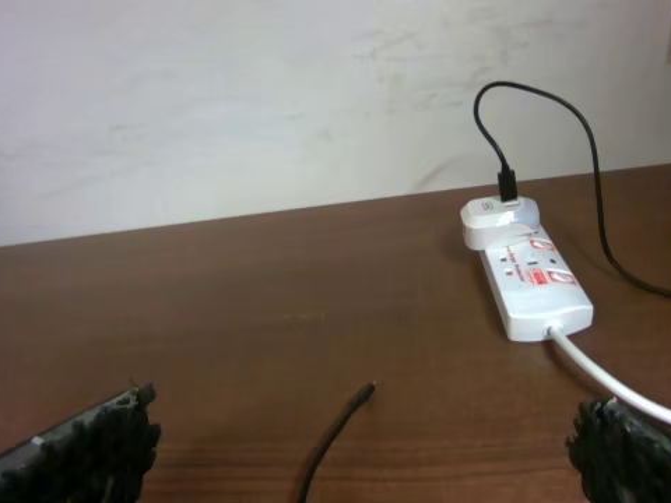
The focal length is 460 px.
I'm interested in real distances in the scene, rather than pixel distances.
point [320, 465] distance from point [137, 137] ... 51cm
point [320, 465] depth (from camera) ... 29cm
measured depth of point [104, 222] ... 69cm
estimated depth of point [92, 259] ... 63cm
farther from camera (point [232, 481] vs point [357, 319]) ... Point [357, 319]
point [318, 78] distance to camera ... 56cm
distance camera to point [137, 137] ... 62cm
